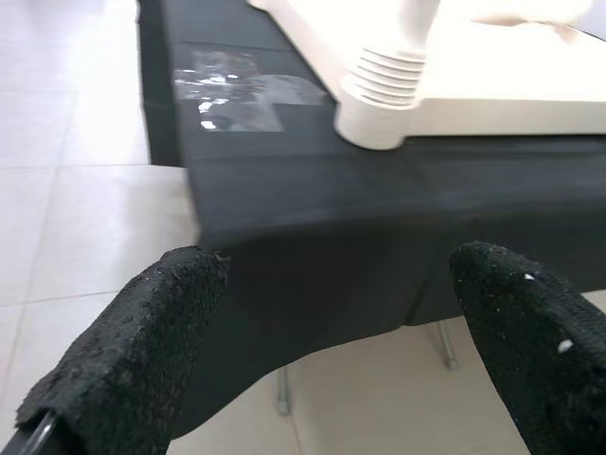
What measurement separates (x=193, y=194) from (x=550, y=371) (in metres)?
0.20

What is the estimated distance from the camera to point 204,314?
8.8 centimetres

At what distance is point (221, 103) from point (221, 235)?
0.14m

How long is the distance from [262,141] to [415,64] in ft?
0.37

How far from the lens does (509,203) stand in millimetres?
272

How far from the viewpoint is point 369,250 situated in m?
0.25

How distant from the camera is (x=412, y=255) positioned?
26.2 cm

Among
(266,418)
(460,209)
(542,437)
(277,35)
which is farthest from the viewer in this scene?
(266,418)

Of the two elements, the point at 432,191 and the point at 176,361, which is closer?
the point at 176,361

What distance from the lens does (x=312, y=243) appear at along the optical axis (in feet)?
0.75

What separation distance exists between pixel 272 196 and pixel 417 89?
15.7 cm

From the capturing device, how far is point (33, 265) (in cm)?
103.7

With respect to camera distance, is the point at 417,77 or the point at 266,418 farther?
the point at 266,418

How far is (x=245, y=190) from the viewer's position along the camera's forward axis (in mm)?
227

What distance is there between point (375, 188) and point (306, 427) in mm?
781

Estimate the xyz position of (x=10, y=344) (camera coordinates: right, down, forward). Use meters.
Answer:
(-0.678, 0.267, 0.880)

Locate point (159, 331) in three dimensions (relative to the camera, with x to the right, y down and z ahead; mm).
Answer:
(-26, 18, 67)

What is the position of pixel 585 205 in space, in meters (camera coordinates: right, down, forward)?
(0.216, -0.018, 0.294)

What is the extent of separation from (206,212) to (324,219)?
0.217 ft

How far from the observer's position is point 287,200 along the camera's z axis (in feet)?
0.74

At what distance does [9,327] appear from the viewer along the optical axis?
35.66 inches

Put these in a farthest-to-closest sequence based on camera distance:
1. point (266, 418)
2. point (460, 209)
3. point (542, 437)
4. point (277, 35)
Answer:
point (266, 418), point (277, 35), point (460, 209), point (542, 437)

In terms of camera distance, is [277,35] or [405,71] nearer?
[405,71]
